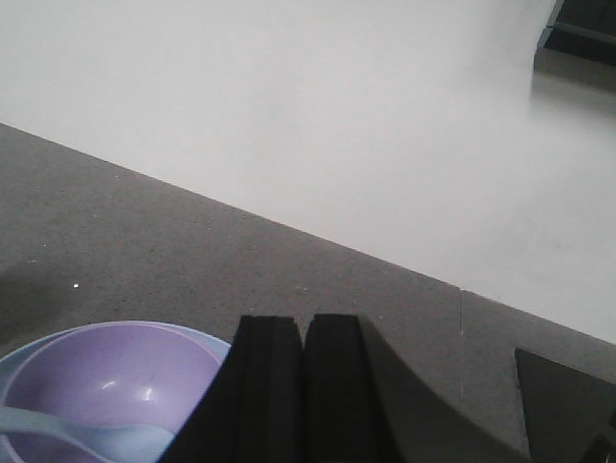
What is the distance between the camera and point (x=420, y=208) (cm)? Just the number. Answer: 65.9
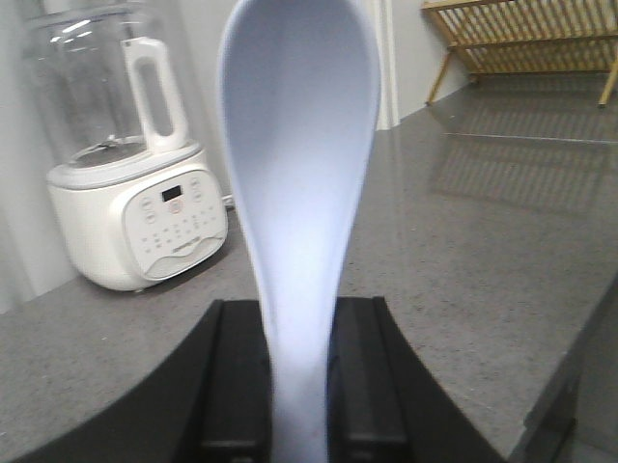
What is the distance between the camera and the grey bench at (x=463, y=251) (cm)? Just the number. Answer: 63.5
